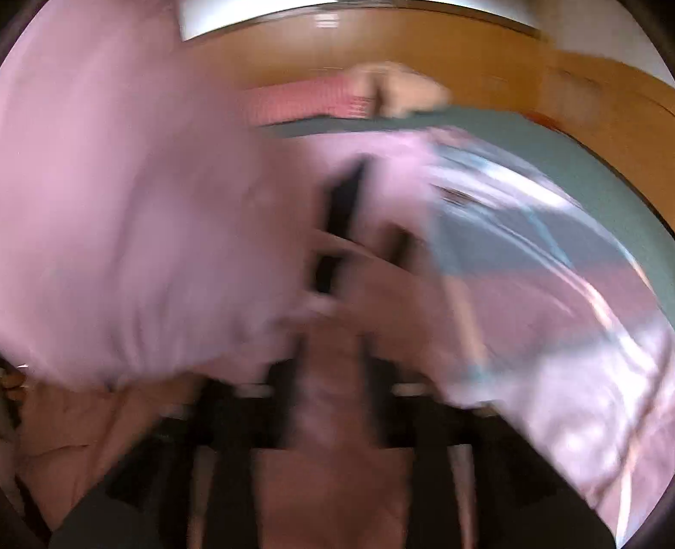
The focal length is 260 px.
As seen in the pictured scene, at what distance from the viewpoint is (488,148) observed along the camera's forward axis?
48.0 centimetres

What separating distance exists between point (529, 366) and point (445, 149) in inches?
18.38

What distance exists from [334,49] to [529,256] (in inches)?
41.44

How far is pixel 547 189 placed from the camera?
364 mm

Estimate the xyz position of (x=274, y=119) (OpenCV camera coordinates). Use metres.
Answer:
(-0.221, -0.550, 0.799)

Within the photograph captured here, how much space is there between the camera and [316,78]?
2.474 feet

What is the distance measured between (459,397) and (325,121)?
0.824 meters

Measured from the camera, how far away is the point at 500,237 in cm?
29.6

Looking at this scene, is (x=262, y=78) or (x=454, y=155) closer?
(x=454, y=155)

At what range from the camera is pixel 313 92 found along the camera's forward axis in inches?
29.05

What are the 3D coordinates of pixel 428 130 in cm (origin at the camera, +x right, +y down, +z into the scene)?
(24.1, -37.8, 58.9)

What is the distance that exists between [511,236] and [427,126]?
1.649 ft

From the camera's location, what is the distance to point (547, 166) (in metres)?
0.453

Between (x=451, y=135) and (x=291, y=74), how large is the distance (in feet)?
2.490

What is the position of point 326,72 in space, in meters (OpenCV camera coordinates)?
(-0.042, -0.835, 0.855)

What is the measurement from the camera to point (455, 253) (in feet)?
0.937

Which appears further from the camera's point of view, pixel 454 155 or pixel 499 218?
pixel 454 155

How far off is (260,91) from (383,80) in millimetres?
452

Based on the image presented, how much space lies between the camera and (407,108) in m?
0.712

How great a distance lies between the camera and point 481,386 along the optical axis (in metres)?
0.182

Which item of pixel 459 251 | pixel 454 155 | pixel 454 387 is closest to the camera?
pixel 454 387

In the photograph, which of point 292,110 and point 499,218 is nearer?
point 499,218

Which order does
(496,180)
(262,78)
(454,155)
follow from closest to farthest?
(496,180) < (454,155) < (262,78)
